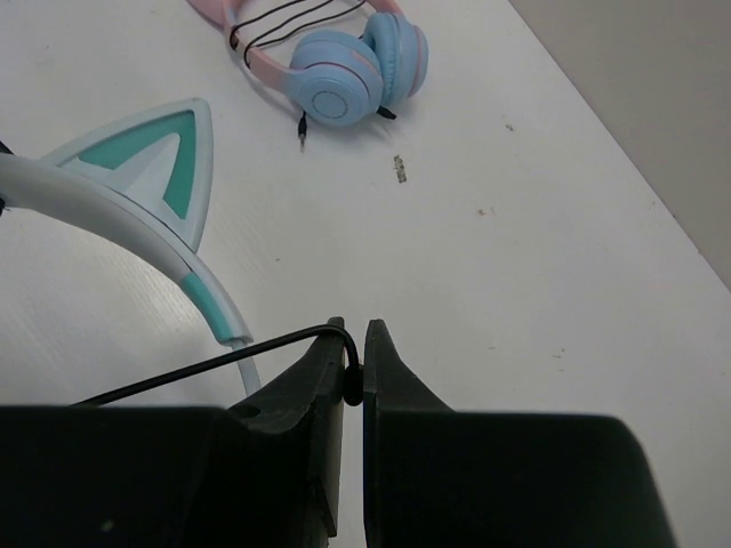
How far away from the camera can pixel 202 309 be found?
125 millimetres

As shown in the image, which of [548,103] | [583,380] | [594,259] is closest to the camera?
[583,380]

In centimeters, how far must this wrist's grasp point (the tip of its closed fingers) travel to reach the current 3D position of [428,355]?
28.5

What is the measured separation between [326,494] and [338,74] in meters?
0.367

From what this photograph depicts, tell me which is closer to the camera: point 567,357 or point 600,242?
point 567,357

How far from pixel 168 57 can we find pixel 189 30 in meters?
0.038

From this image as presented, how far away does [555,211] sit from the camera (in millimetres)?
527

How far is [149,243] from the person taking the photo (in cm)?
12.5

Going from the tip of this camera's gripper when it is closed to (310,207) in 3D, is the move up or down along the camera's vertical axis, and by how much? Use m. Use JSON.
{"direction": "up", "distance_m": 0.078}

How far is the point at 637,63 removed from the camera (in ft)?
1.731

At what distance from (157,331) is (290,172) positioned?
182 millimetres

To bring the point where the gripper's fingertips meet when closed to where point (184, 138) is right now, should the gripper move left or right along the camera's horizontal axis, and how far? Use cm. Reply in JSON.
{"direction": "left", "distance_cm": 5.3}

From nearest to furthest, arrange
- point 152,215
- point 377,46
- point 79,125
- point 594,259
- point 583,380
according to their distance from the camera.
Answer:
point 152,215, point 79,125, point 377,46, point 583,380, point 594,259

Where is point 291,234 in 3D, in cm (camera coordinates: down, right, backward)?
(-3.3, -7.6, -40.6)

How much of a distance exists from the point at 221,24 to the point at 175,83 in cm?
7.8

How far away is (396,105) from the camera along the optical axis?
48.6 centimetres

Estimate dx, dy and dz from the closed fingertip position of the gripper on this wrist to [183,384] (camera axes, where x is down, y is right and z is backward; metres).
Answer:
(0.068, -0.142, -0.195)

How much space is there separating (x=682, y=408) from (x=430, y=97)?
0.463 metres

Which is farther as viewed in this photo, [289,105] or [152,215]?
[289,105]

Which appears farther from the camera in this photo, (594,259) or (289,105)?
(594,259)

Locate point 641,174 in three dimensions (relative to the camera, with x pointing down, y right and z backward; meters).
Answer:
(-0.130, 0.358, -0.599)

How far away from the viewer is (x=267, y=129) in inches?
16.74

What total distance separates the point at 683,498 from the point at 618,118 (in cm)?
45.8

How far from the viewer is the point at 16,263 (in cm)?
32.7

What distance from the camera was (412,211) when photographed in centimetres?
45.8

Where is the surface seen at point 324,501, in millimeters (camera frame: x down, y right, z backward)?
(42, -9, -81)

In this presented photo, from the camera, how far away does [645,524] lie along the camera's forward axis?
0.093 ft
